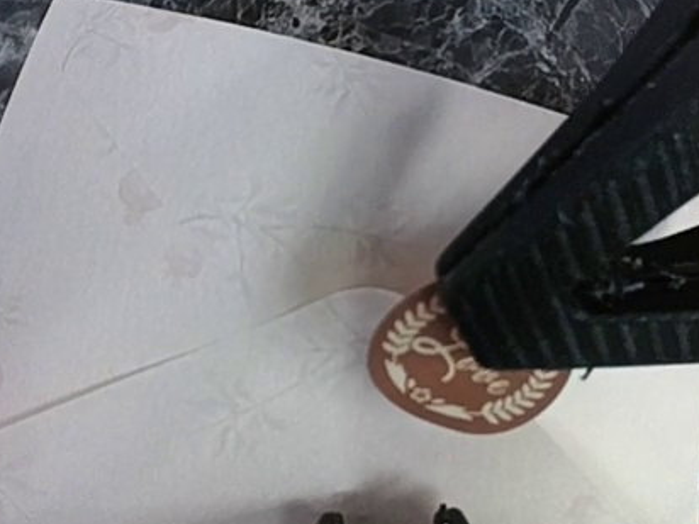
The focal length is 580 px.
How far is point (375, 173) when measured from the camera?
113mm

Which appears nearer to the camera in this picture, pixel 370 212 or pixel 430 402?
pixel 430 402

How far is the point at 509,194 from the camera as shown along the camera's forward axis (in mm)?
70

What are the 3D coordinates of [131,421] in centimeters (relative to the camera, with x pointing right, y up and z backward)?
(-3.9, -2.9, -9.7)

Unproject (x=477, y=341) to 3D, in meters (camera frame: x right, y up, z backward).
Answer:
(0.016, -0.010, -0.073)

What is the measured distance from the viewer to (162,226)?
104mm

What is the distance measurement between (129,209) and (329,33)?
55 millimetres

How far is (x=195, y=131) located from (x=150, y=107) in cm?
1.1

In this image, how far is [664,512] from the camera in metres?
0.110

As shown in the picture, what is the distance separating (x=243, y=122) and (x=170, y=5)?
3.2cm

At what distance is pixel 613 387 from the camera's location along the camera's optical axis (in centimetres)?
11.3

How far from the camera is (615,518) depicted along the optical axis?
4.24 inches

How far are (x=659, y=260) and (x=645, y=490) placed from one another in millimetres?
66

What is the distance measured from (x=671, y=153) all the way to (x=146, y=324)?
0.286 feet

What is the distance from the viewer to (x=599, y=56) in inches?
5.08

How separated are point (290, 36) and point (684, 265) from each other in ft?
0.286

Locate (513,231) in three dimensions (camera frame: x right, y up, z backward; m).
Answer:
(0.019, 0.003, -0.066)

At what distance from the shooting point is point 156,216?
104mm

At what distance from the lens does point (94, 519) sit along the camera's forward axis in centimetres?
9.2

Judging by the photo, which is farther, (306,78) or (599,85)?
(306,78)

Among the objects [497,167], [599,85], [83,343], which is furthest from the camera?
[497,167]

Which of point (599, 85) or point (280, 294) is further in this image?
point (280, 294)

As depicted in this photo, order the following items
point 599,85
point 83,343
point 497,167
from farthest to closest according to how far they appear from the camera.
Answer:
point 497,167 → point 83,343 → point 599,85
